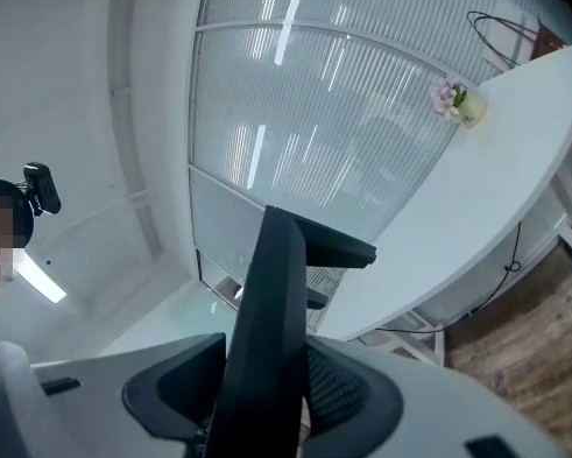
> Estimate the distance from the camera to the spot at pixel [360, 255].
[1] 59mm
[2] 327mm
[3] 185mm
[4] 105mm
3
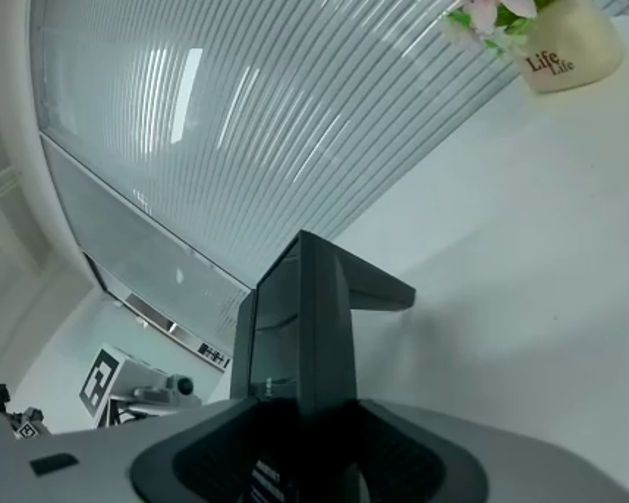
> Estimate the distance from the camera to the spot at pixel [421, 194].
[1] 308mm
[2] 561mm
1
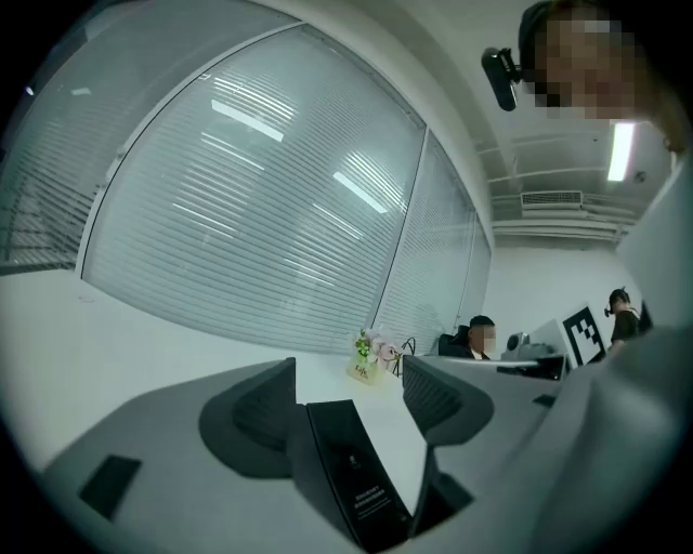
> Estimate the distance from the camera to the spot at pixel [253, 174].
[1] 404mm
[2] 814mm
1
